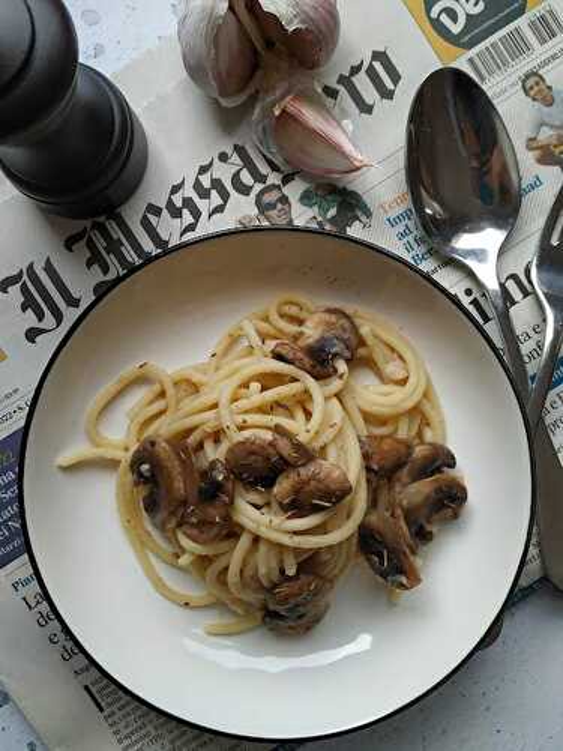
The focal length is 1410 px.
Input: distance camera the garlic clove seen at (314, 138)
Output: 54 cm
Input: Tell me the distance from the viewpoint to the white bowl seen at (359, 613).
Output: 54 cm
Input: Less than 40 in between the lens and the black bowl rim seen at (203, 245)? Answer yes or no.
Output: yes
